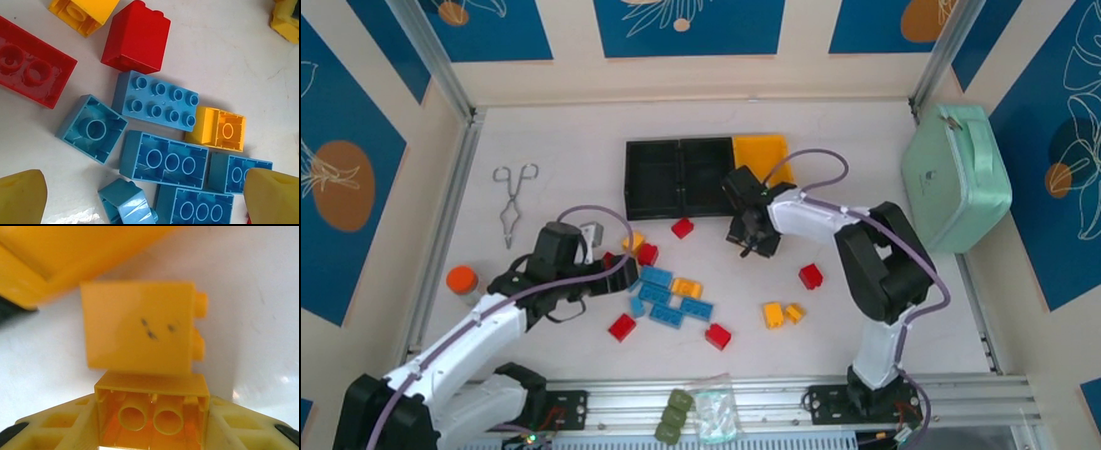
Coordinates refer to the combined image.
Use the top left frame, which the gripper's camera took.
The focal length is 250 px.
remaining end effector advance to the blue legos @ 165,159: 6.7cm
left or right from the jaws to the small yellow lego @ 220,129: right
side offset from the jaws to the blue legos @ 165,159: 1.6cm to the right
